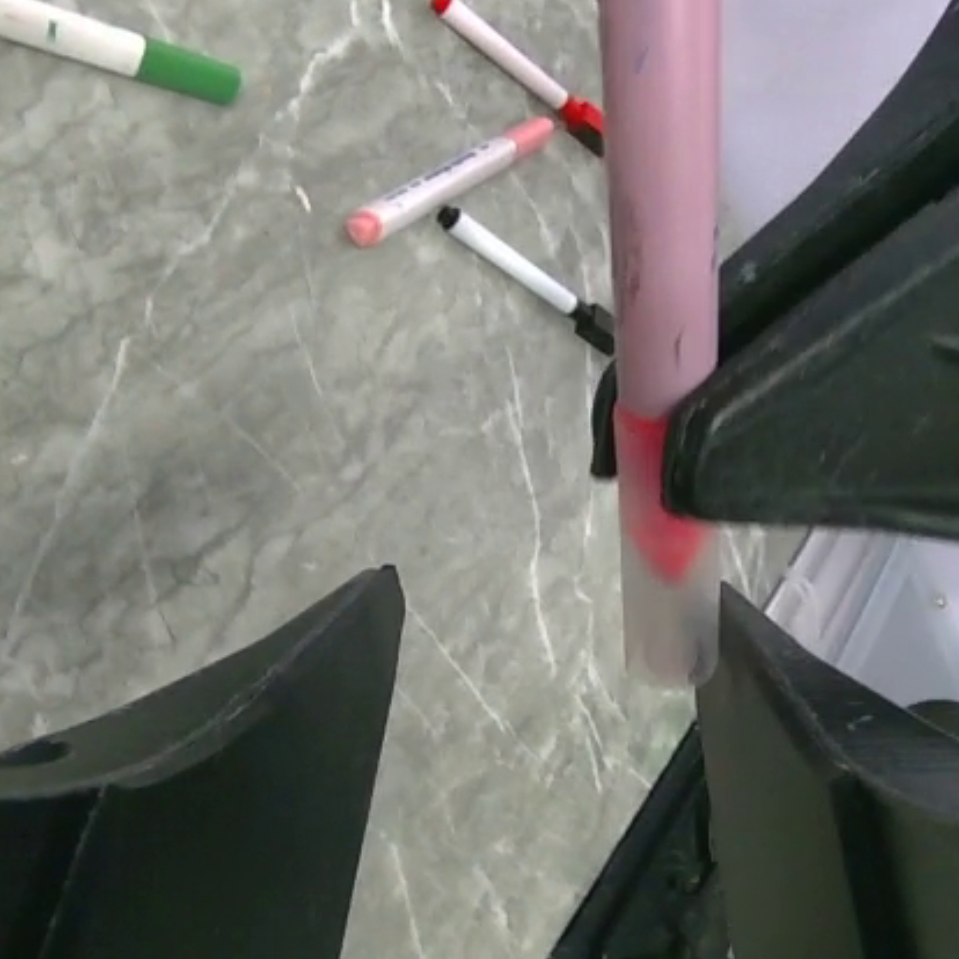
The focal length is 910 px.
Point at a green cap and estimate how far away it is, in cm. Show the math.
Pixel: (186, 79)
Opposite edges: (143, 59), (238, 87)
Size in the image = √((238 − 143)² + (87 − 59)²) = 99 px
Physical size ≈ 2.9 cm
Distance = focal length × physical size ÷ size in the image = 910 × 2.9 ÷ 99 = 26.7 cm
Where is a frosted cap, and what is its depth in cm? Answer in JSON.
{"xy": [668, 610], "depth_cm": 10.8}
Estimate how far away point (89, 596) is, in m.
0.244
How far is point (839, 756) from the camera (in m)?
0.076
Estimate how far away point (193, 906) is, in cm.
7.3
